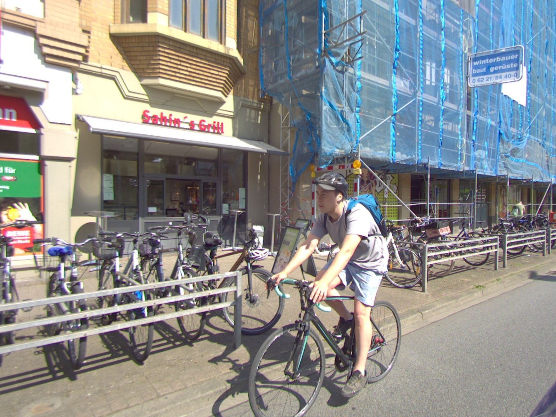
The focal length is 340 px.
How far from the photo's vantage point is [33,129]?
6.31 m

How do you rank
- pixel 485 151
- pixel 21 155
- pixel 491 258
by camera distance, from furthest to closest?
pixel 485 151 > pixel 491 258 > pixel 21 155

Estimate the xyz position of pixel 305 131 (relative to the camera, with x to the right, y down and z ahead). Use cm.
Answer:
(76, -201, 935)

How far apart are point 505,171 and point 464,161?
13.1 feet

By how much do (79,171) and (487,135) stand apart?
13.6m

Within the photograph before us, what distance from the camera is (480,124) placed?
12549mm

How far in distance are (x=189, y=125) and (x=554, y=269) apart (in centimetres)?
996

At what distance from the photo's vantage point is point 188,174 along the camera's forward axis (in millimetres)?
11463

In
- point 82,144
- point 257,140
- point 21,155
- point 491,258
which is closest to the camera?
point 21,155

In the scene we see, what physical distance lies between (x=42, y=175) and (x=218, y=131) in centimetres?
458

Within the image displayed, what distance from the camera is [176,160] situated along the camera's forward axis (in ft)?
41.1

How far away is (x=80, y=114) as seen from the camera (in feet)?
25.8

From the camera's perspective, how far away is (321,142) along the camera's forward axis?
25.9ft

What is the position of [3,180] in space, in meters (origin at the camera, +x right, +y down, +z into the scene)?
(-4.65, -0.46, 6.11)

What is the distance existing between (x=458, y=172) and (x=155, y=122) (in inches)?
410

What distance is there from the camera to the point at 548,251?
413 inches

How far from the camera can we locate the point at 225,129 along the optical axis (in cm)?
1009

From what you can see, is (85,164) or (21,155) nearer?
(21,155)

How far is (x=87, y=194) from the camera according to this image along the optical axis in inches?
318

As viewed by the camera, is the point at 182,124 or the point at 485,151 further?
the point at 485,151

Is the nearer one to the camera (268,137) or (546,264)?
(546,264)

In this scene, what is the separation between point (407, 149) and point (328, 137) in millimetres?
3200

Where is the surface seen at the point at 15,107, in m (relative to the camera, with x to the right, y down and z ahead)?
(-4.51, -1.68, 6.18)
